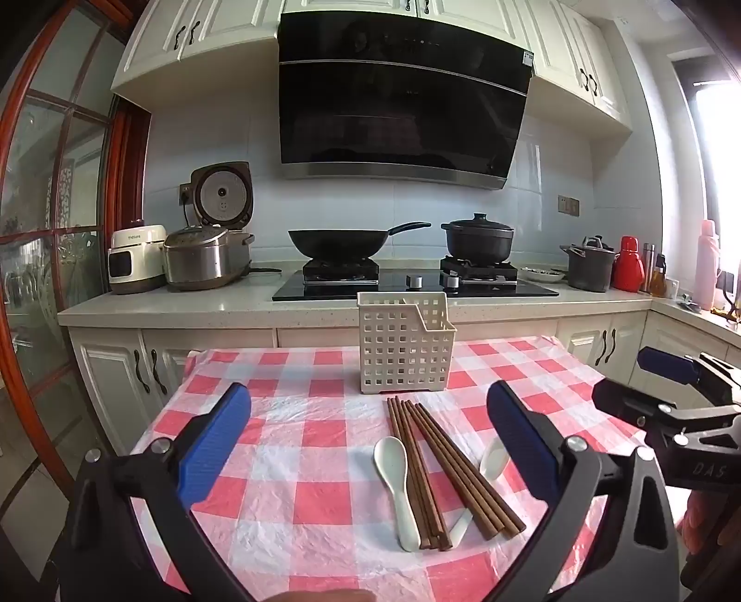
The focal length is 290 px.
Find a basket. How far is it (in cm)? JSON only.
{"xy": [407, 335], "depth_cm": 41.6}
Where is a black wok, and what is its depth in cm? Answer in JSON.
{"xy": [328, 245], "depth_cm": 76.5}
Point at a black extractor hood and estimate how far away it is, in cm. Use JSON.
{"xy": [382, 95], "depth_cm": 78.2}
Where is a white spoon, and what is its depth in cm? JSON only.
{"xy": [389, 454], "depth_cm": 29.3}
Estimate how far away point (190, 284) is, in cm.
73.1
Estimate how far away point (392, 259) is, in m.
1.182
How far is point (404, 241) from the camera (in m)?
1.177
